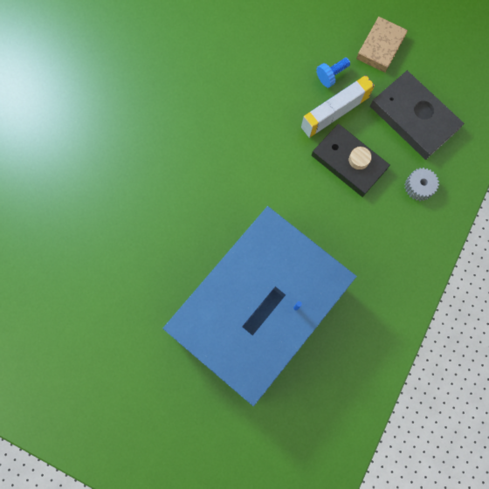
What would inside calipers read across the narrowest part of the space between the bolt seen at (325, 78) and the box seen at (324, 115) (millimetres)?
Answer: Around 16 mm
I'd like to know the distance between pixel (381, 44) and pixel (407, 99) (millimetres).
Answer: Around 68 mm
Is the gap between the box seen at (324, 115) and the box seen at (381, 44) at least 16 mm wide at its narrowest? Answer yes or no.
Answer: Yes
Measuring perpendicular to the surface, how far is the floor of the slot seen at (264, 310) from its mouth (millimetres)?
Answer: Around 21 mm
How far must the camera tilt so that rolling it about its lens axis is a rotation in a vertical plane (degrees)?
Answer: Around 77 degrees
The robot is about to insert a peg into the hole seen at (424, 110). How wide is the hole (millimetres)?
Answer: Around 21 mm
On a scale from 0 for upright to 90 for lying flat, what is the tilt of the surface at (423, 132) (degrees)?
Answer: Around 90 degrees
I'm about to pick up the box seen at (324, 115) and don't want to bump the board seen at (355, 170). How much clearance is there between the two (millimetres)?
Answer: Around 7 mm
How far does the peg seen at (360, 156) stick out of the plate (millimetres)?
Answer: Around 9 mm
